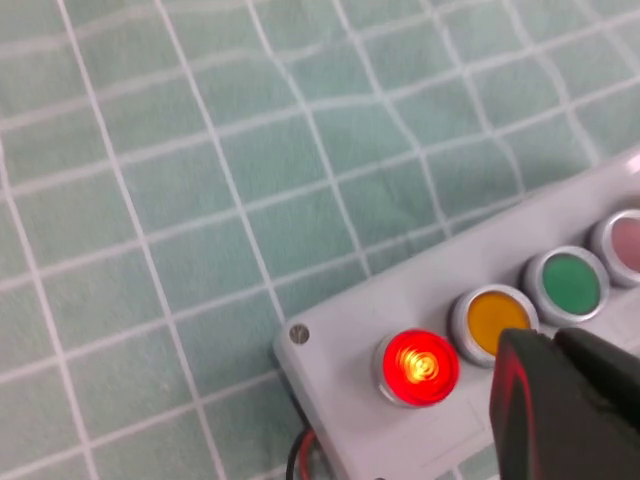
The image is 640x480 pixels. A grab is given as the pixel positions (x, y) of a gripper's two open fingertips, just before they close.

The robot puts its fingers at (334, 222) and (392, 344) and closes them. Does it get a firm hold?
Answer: No

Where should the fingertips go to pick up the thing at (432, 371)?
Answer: [[382, 305], [439, 440]]

